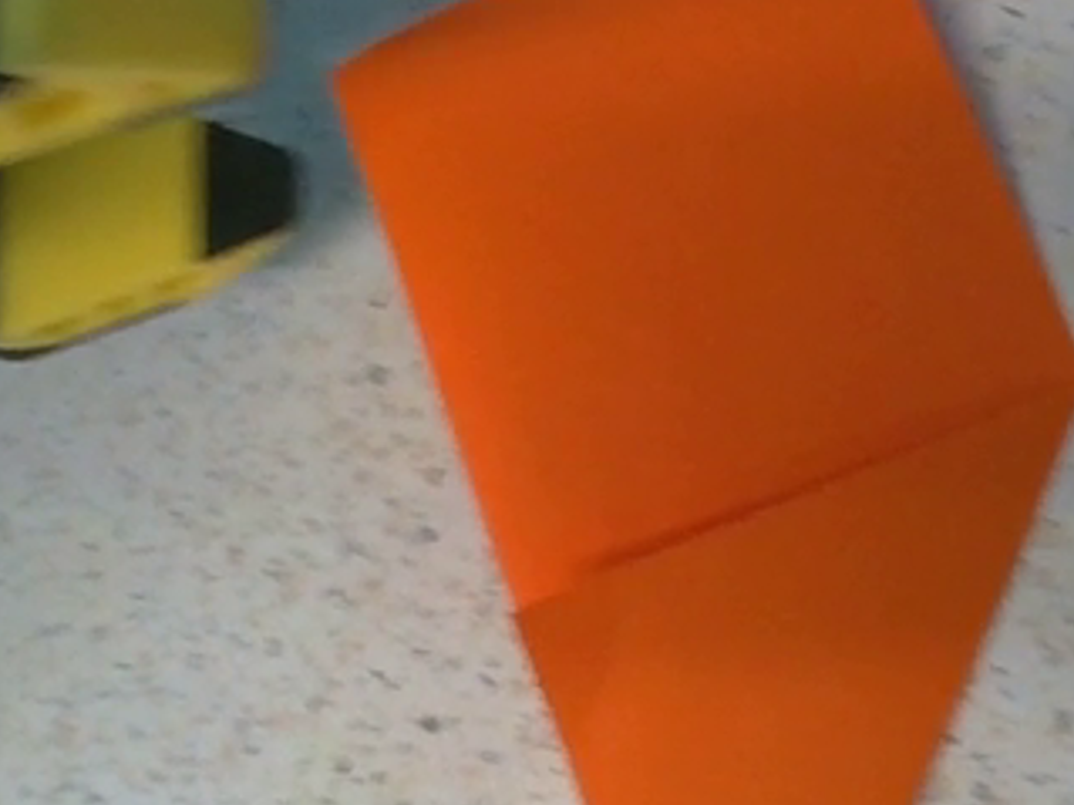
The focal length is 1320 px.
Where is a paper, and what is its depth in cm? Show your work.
Location: (715, 389)
Opposite edges: (515, 619), (1072, 419)
Span in pixels = sqrt((1072 - 515)^2 + (619 - 419)^2) = 592 px
Actual span: about 9.6 cm
Depth = focal length * actual span / span in pixels = 1320 * 9.6 / 592 = 21.4 cm
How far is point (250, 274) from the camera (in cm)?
30.6
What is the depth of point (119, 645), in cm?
30.2
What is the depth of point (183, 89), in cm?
17.2
